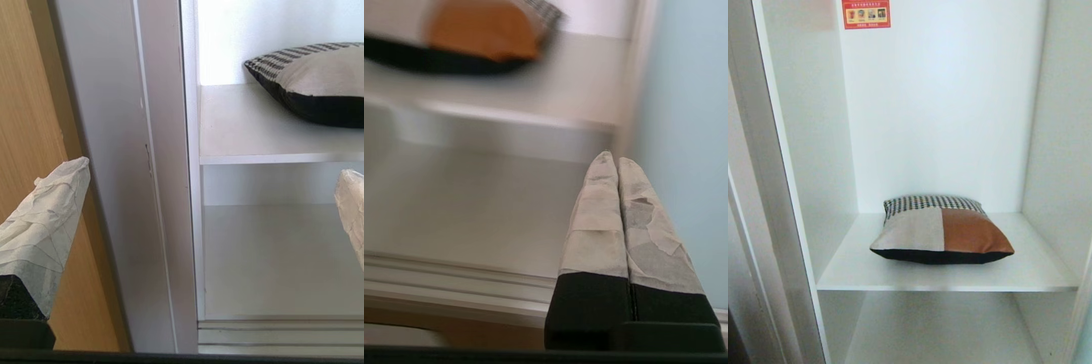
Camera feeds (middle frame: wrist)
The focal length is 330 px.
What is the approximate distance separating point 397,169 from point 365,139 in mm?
121

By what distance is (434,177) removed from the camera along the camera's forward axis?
101.6 centimetres

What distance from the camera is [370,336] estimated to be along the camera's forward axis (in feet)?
2.42

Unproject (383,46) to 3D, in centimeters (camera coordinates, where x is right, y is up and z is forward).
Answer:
(-24.9, 20.9, 53.5)

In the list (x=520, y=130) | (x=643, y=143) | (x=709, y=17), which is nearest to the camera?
(x=709, y=17)

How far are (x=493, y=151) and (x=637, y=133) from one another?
0.72 metres

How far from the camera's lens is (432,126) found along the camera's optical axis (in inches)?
42.66

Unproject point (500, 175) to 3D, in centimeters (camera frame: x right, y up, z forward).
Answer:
(-13.5, 2.1, 102.1)

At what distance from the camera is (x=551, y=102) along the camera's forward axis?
53.9 cm

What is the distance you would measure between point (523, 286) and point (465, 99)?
1.386 ft

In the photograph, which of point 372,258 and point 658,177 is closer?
point 658,177

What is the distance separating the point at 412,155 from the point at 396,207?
0.23 meters

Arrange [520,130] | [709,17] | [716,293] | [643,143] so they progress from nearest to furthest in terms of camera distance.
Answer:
[709,17]
[643,143]
[716,293]
[520,130]

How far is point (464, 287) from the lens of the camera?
742 mm

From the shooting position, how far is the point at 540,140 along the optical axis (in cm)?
103.9

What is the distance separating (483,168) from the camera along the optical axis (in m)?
1.05

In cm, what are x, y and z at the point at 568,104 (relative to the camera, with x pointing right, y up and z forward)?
(3.8, 12.6, 53.2)

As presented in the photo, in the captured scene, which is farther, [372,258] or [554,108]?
[372,258]

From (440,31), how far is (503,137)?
547 mm

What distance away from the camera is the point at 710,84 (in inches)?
15.09

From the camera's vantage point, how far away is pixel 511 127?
1.03m

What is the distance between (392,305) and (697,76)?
2.511ft

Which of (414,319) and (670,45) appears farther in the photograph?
(414,319)
